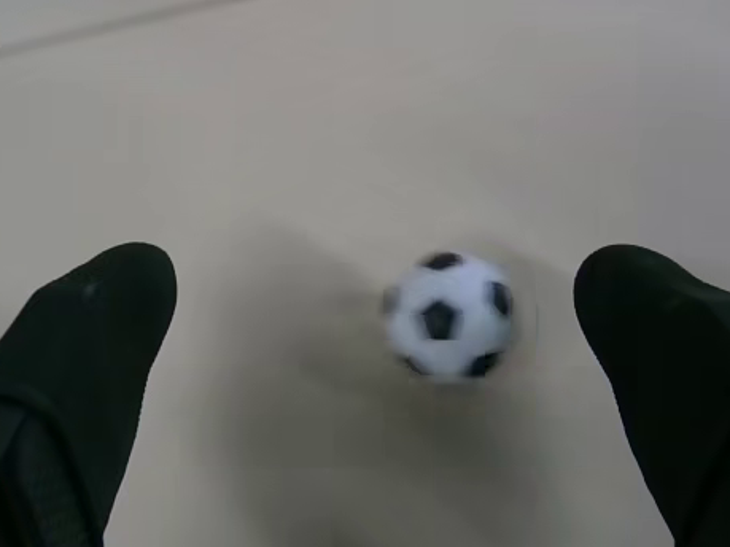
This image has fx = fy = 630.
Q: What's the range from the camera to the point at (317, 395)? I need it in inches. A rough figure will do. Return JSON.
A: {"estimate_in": 4}
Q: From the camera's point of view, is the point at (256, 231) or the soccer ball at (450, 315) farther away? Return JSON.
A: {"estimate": "point at (256, 231)"}
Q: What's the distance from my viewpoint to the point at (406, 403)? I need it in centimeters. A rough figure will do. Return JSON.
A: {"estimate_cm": 11}
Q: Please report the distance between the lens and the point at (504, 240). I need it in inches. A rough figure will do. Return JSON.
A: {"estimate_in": 5}
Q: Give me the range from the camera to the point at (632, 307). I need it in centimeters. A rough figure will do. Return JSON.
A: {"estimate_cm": 9}
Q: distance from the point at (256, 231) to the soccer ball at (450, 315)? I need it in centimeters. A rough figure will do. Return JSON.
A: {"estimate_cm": 5}
